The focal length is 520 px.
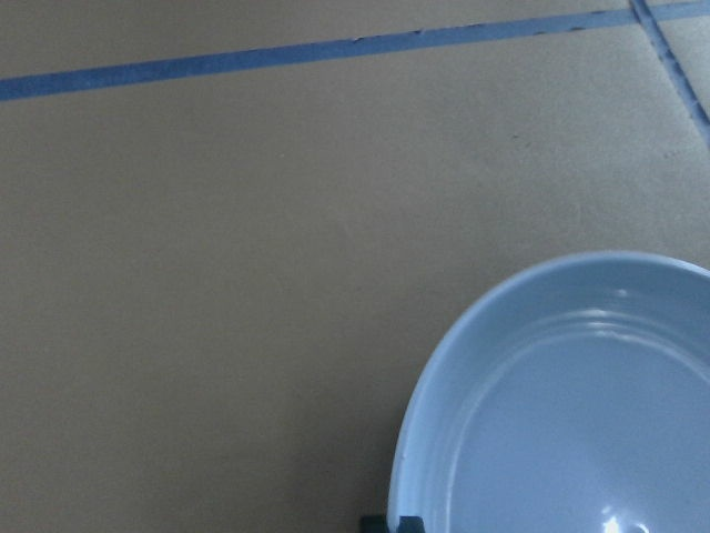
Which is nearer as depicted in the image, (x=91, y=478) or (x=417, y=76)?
(x=91, y=478)

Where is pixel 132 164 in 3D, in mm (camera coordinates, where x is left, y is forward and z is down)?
(85, 197, -40)

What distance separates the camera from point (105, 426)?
0.17m

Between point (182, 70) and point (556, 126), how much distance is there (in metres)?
0.17

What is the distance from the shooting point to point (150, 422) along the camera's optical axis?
17.0cm

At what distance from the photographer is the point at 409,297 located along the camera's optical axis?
0.661ft

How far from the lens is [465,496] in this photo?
179 mm

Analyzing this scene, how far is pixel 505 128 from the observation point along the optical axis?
0.24m

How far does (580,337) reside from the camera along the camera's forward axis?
0.20 meters

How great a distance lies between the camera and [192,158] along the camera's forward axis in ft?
0.67

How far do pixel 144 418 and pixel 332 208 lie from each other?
0.335ft

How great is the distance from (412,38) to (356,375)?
0.522ft

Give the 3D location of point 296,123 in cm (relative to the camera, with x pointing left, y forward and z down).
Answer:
(2.5, 21.6, -6.1)

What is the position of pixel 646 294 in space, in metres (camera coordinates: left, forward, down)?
(-0.108, 0.191, 0.009)

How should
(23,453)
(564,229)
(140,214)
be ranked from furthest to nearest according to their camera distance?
(564,229), (140,214), (23,453)

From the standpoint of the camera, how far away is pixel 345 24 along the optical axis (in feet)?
0.78

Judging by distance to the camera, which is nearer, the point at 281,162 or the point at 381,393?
the point at 381,393

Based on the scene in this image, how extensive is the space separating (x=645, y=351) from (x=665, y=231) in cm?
6.7

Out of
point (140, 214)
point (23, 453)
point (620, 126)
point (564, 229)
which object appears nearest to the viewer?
point (23, 453)

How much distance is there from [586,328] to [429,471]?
0.263 feet

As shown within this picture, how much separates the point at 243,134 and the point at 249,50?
4.2 centimetres

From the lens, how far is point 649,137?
25.1 cm
